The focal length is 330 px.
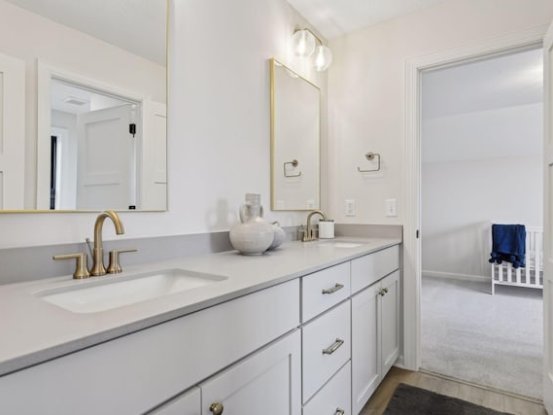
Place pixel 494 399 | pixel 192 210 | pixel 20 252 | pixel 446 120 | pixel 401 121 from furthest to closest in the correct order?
1. pixel 446 120
2. pixel 401 121
3. pixel 494 399
4. pixel 192 210
5. pixel 20 252

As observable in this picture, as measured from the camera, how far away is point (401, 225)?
7.51 feet

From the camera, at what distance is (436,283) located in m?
4.67

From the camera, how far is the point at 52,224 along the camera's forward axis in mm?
1031

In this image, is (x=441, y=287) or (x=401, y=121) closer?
(x=401, y=121)

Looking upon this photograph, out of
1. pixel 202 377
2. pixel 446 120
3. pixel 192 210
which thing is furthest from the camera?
pixel 446 120

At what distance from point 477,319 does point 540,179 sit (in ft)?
8.14

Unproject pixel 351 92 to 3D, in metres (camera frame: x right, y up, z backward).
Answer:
(0.57, 0.87, -2.53)

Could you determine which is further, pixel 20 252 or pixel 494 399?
pixel 494 399

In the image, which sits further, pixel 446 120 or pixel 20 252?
pixel 446 120

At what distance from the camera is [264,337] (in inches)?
38.6

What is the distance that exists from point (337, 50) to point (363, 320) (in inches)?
79.5

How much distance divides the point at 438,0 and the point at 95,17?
6.79 ft

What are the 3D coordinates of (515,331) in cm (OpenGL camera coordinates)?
(205, -107, -288)

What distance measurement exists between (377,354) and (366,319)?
1.03ft

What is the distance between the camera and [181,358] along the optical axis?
2.40ft

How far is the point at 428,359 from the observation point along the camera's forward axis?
237 cm

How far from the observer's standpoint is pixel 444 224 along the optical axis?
16.5ft

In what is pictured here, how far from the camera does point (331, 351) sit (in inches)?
52.5

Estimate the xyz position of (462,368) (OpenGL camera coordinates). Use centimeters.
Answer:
(123, -107, -222)

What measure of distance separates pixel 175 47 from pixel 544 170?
1.97 m

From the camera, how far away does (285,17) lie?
7.06 feet

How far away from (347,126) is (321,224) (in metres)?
0.79
